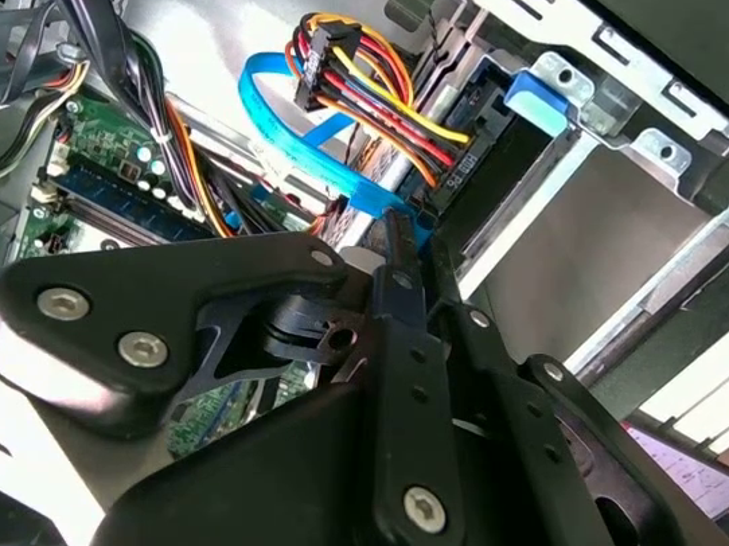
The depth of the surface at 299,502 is 6.7 centimeters.
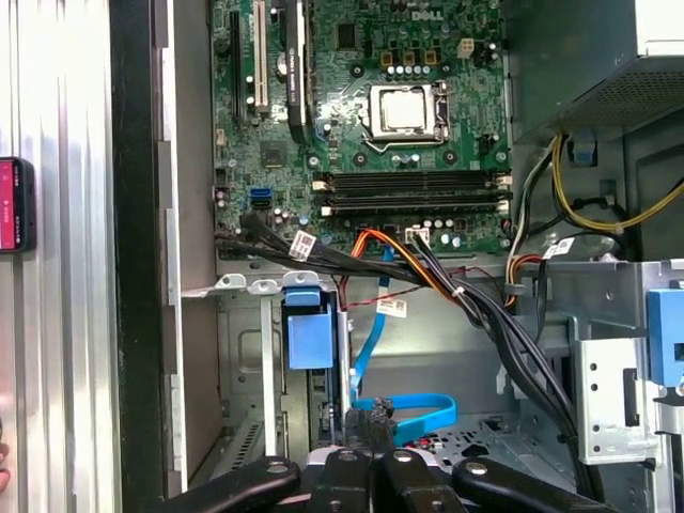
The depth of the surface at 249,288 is 20.9 centimeters.
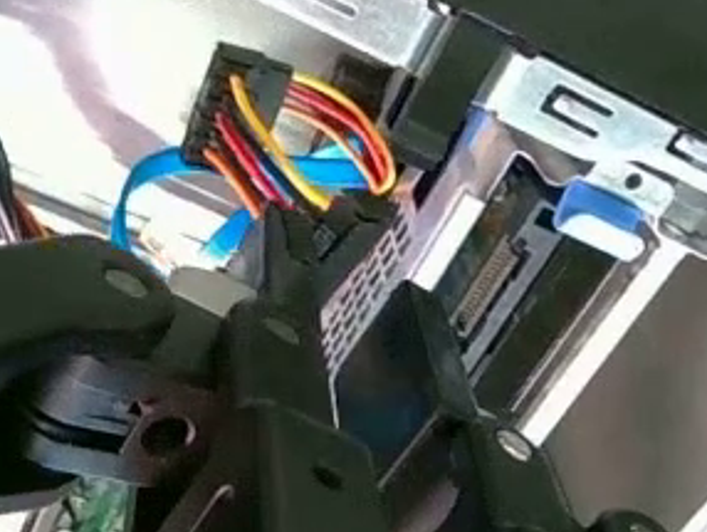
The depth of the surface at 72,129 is 33.7 centimeters.
